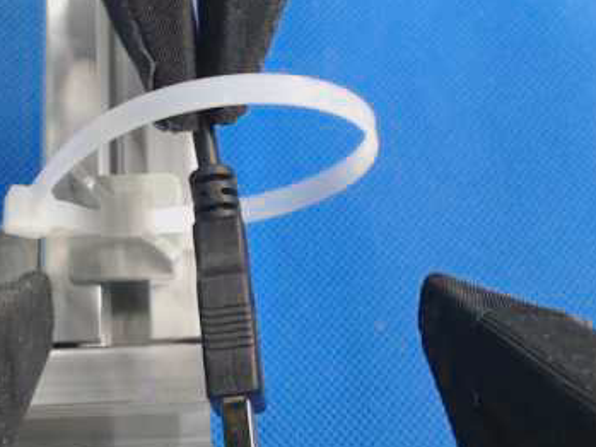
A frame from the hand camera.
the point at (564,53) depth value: 254 mm.
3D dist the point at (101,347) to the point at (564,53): 133 mm.
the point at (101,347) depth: 182 mm.
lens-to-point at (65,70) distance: 201 mm.
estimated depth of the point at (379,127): 239 mm.
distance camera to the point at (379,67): 246 mm.
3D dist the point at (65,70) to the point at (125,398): 63 mm.
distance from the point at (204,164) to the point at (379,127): 82 mm.
